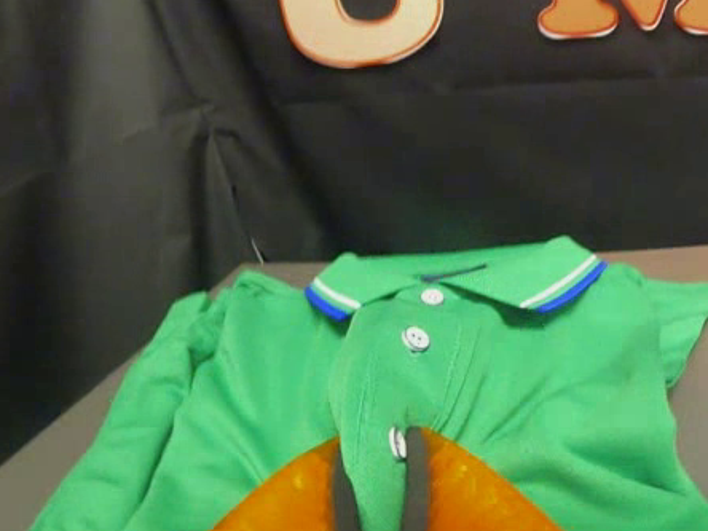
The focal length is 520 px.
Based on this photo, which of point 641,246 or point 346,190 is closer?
point 641,246

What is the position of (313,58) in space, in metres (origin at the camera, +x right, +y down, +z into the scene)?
(-0.078, -0.431, 0.882)

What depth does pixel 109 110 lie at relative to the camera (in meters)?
0.822

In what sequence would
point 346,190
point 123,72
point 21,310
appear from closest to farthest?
point 21,310 < point 123,72 < point 346,190

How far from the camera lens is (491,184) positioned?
0.888 metres

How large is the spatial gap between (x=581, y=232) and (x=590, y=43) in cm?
37.7

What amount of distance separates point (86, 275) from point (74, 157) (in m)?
0.229

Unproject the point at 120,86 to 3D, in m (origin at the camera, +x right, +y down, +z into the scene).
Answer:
(-0.430, -0.363, 0.833)

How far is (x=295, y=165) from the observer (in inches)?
40.69

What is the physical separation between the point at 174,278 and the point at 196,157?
27.6 cm

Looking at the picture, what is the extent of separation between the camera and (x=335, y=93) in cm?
90.5

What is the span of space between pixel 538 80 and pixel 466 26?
157 mm

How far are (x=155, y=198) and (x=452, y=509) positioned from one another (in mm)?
923

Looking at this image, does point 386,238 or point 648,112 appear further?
point 386,238

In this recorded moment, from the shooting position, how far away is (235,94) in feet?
3.188

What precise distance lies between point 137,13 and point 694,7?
39.16 inches

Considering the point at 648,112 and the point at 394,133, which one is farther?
the point at 394,133

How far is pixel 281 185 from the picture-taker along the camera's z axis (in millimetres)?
1058

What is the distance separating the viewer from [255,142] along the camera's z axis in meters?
1.012

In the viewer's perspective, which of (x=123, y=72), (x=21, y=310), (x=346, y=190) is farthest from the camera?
(x=346, y=190)

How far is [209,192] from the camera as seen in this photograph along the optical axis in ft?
3.325

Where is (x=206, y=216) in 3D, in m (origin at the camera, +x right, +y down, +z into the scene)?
(-0.296, -0.110, 1.014)

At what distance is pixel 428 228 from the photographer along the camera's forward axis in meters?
0.984
